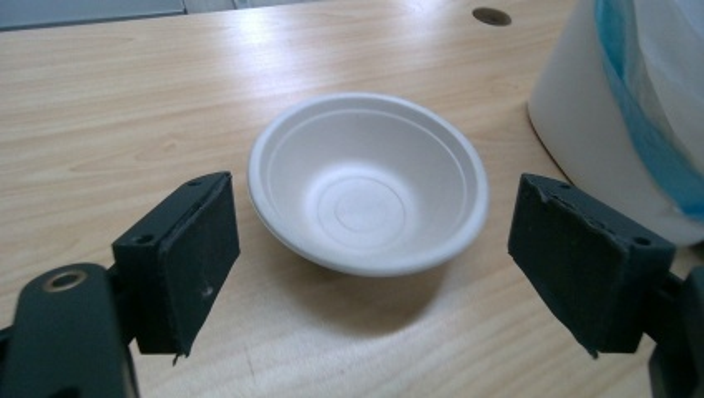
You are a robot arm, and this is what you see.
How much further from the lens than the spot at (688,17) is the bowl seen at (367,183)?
0.091 m
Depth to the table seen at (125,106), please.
0.281 m
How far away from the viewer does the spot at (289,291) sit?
0.199 m
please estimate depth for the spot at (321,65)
0.340 m
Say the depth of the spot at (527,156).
0.284 m
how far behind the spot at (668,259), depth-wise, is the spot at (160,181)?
0.172 m
